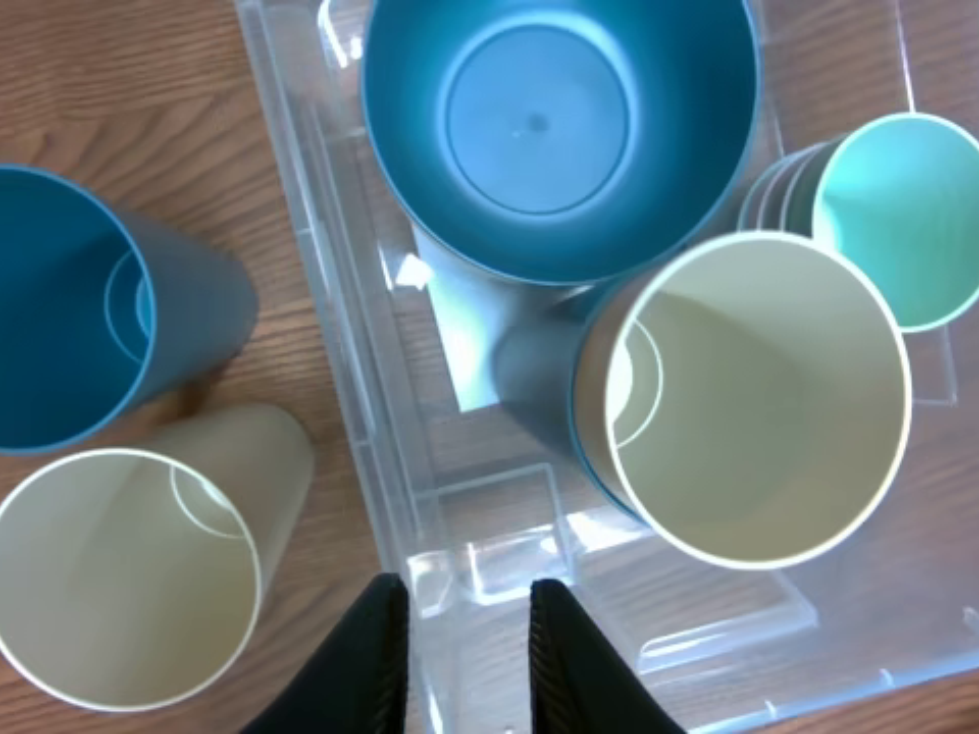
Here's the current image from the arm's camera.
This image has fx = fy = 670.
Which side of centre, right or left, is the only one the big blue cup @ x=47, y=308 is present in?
Left
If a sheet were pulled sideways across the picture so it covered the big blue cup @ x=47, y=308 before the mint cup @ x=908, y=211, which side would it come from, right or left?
Left
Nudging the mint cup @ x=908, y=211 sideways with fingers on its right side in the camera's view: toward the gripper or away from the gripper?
Toward the gripper
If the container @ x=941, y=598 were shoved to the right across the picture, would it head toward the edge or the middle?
The edge
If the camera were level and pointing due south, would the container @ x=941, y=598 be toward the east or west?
West
